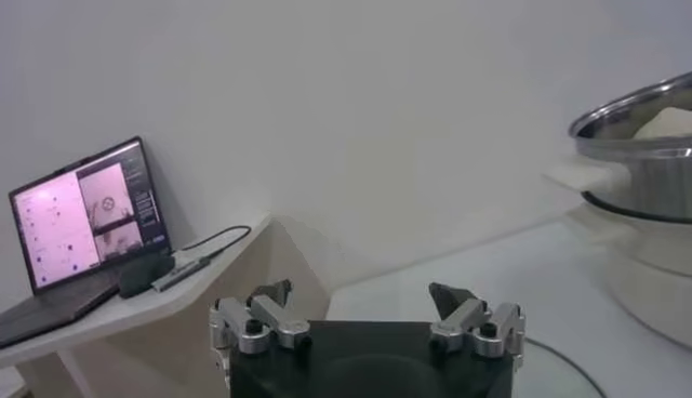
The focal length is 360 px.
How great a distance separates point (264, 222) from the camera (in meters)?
0.71

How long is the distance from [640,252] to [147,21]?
84.8cm

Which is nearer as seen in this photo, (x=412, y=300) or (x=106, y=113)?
(x=412, y=300)

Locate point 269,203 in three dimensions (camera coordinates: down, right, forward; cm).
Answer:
(0.7, -16.2, 74.0)

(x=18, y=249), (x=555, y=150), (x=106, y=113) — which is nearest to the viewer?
(x=555, y=150)

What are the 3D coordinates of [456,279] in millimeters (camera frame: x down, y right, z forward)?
(137, 190, 617)

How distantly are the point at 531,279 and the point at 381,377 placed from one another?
0.50 m

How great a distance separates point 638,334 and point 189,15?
838mm

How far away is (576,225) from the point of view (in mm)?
388

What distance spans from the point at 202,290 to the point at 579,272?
528 mm

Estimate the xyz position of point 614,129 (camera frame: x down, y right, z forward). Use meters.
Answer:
(-0.087, 0.327, 0.431)

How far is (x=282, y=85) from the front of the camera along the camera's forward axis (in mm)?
679

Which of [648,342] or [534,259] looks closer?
[648,342]

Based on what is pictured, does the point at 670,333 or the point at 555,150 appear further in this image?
the point at 555,150

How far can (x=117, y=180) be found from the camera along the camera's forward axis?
0.74m

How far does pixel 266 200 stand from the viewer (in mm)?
740

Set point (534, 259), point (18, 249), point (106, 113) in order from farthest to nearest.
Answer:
1. point (18, 249)
2. point (106, 113)
3. point (534, 259)

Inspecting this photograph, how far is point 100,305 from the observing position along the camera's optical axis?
1.719 feet

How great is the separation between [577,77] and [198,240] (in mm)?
794

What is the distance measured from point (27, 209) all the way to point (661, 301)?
1.11 metres

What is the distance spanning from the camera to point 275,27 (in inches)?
25.77

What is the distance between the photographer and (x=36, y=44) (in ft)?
2.36

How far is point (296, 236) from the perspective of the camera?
75.0 cm
